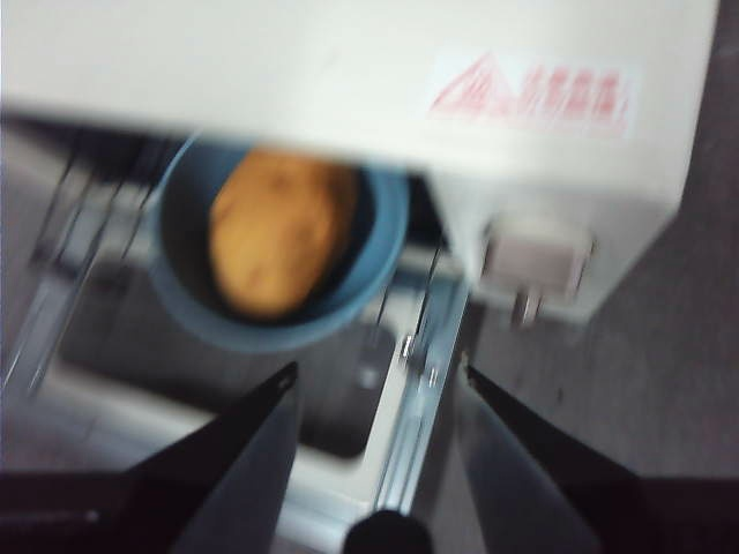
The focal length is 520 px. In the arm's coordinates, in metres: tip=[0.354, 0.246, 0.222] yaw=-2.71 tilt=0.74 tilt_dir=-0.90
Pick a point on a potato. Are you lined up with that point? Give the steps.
Potato: at (283, 208)
Where the gripper would land if lowered vertically: (443, 427)
Error right in the picture ≈ -0.053 m
Error up in the picture ≈ 0.081 m
Picture right, in the arm's axes = (cos(yaw), sin(yaw)) = (cos(-2.71), sin(-2.71)) = (-0.908, -0.418)
Picture up, in the arm's axes = (-sin(yaw), cos(yaw)) = (0.418, -0.908)
Move = error right × picture right + error up × picture up = -0.053 × (-0.908, -0.418) + 0.081 × (0.418, -0.908) = (0.082, -0.051) m
New position = tip + move = (0.354, 0.246) + (0.082, -0.051) = (0.436, 0.195) m
Distance to move = √(0.082² + (-0.051)²) = 0.097 m
Lined up (within 0.02 m)? 0.097 ≥ 0.02, so no
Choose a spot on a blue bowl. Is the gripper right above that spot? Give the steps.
Blue bowl: at (201, 166)
Where the gripper would land if lowered vertically: (443, 427)
Error right in the picture ≈ -0.104 m
Error up in the picture ≈ 0.116 m
Picture right, in the arm's axes = (cos(yaw), sin(yaw)) = (cos(-2.71), sin(-2.71)) = (-0.908, -0.418)
Picture up, in the arm's axes = (-sin(yaw), cos(yaw)) = (0.418, -0.908)
Move = error right × picture right + error up × picture up = -0.104 × (-0.908, -0.418) + 0.116 × (0.418, -0.908) = (0.143, -0.062) m
New position = tip + move = (0.354, 0.246) + (0.143, -0.062) = (0.497, 0.184) m
Distance to move = √(0.143² + (-0.062)²) = 0.156 m
Lined up (within 0.02 m)? 0.156 ≥ 0.02, so no
